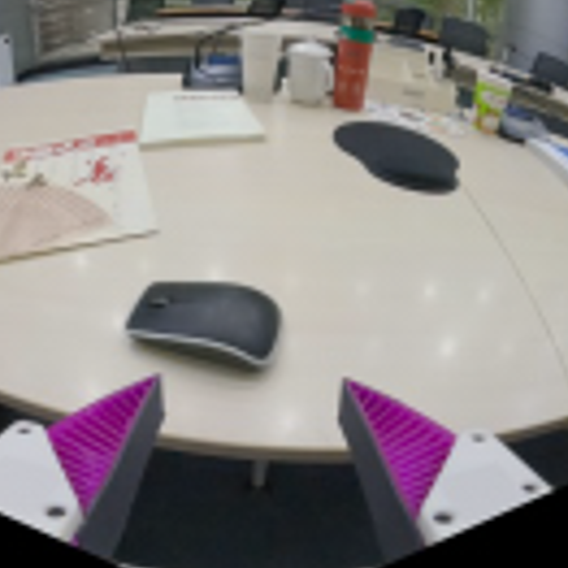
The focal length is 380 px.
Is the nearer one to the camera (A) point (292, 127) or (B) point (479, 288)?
(B) point (479, 288)

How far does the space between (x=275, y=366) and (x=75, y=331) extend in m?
0.15

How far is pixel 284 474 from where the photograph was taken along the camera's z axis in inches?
37.38

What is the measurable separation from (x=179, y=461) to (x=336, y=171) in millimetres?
867

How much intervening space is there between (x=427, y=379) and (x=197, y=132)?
0.45 m

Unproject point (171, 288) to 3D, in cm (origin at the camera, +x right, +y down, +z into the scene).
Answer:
(-8.3, 0.4, 27.4)

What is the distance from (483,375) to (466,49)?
3.57 metres

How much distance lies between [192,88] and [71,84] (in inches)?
14.84

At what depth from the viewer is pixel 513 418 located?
232mm

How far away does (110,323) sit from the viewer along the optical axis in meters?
0.27

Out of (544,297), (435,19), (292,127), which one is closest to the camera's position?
(544,297)

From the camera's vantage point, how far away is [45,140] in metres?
0.49

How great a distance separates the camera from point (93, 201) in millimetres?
372

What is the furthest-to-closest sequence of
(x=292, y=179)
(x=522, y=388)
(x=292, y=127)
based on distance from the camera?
1. (x=292, y=127)
2. (x=292, y=179)
3. (x=522, y=388)

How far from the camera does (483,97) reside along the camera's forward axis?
63.6cm

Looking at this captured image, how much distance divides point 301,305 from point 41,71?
5528 mm

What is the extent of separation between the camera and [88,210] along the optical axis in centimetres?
35.8

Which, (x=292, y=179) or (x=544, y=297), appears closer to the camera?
(x=544, y=297)

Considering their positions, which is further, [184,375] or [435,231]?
[435,231]

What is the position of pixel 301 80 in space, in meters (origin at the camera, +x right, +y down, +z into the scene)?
(0.038, -0.377, 0.636)

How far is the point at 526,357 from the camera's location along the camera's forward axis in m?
0.28

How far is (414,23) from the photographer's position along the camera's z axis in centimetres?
254.2

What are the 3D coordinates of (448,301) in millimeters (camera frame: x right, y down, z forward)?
(148, 18, 318)
